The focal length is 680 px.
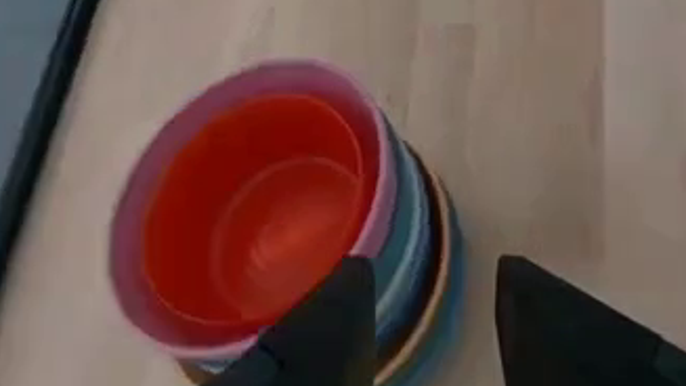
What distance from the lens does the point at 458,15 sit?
1.577 feet

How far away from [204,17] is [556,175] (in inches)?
13.67

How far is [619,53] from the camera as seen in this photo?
416 millimetres

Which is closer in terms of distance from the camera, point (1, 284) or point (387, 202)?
point (387, 202)

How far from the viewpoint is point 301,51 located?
53.2 centimetres

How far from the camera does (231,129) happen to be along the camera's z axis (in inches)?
14.14

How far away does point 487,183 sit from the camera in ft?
1.386

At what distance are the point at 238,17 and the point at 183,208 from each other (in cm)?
27.5

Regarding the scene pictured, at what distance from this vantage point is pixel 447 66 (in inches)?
18.41

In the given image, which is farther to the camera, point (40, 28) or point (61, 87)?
point (40, 28)

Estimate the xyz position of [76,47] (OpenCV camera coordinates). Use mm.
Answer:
(-251, -139, 653)

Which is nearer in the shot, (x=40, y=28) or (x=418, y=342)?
(x=418, y=342)

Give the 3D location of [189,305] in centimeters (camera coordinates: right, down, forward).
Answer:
(-7.3, 5.3, 33.1)

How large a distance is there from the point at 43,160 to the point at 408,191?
428 mm

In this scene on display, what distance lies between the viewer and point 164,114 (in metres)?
0.573

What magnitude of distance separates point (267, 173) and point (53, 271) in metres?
0.276

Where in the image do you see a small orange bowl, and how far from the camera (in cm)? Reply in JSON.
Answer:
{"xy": [288, 227], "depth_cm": 36.0}

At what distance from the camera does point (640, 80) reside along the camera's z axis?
0.403 metres
